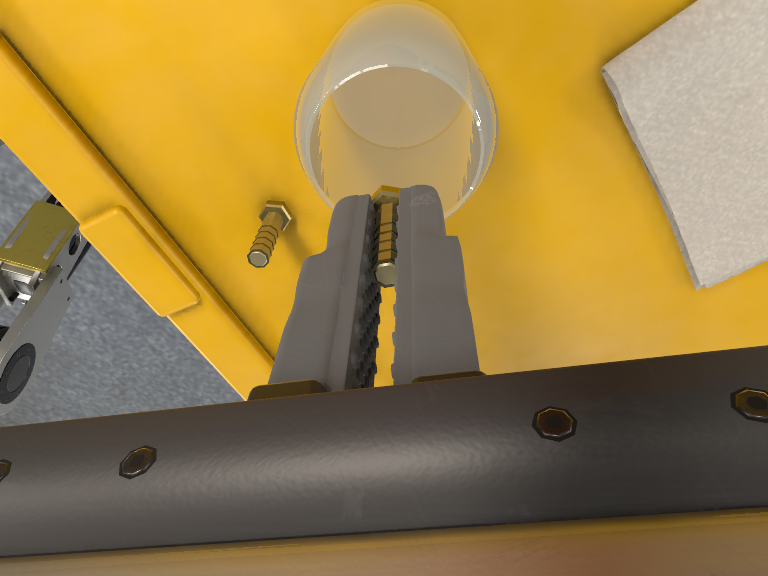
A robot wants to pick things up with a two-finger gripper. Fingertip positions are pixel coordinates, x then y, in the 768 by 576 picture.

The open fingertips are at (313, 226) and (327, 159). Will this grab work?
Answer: No

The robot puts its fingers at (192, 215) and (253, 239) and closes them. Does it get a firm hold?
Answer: No

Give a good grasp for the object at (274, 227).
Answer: [[242, 212], [302, 237]]

